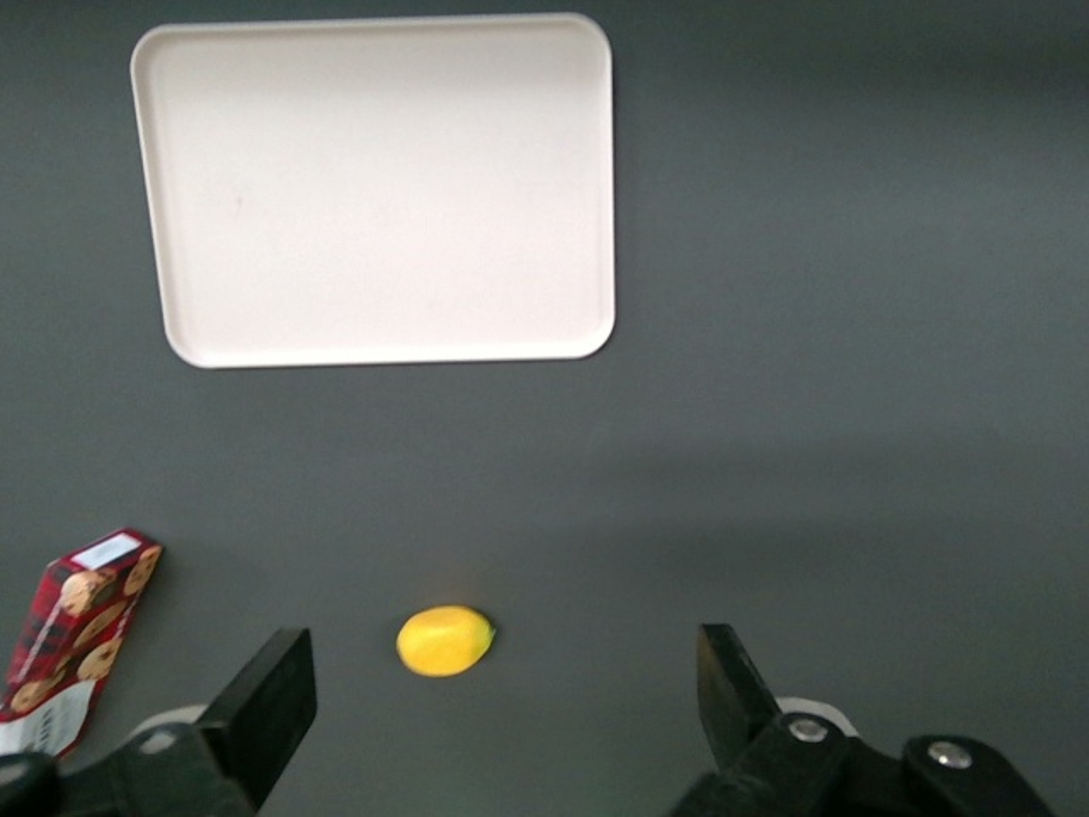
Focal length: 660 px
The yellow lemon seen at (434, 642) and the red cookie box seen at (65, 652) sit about 0.309 m from each other.
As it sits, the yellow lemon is 0.044 m tall.
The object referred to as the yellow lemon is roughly 0.081 m long.
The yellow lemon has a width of 0.056 m.
